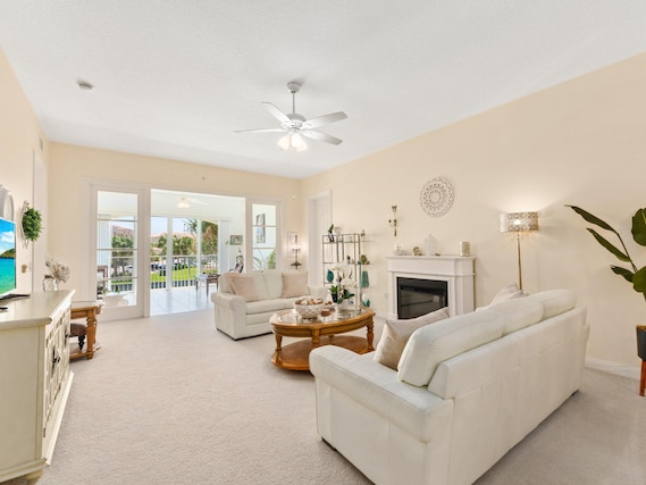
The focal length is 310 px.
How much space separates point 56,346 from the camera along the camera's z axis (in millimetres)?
2247

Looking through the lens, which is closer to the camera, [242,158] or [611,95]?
[611,95]

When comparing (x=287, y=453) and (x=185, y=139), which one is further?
(x=185, y=139)

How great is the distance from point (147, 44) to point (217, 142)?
242cm

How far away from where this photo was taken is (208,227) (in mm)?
10346

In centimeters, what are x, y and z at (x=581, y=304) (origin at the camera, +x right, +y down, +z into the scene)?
(272, 66, 315)

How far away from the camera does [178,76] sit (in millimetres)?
3204

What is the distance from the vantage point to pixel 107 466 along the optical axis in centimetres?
189

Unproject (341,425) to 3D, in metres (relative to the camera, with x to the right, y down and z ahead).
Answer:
(0.11, 1.06, 1.81)

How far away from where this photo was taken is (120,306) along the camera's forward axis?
568cm

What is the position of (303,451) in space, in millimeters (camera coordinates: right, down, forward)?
(-114, 1293, 1939)

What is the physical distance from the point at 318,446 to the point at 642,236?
309 cm

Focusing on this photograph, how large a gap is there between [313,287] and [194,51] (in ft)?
11.7

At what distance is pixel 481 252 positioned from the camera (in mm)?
4059

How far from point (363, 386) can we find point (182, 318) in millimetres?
5016

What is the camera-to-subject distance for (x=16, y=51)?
2862 mm

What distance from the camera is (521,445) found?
1.91m

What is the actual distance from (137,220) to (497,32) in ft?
19.5

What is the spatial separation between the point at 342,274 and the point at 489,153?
2.48m

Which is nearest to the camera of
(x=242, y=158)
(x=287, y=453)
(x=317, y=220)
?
(x=287, y=453)

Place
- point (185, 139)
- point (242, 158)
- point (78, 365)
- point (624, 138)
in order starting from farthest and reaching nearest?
1. point (242, 158)
2. point (185, 139)
3. point (78, 365)
4. point (624, 138)

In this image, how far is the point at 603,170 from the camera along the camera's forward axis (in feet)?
9.82
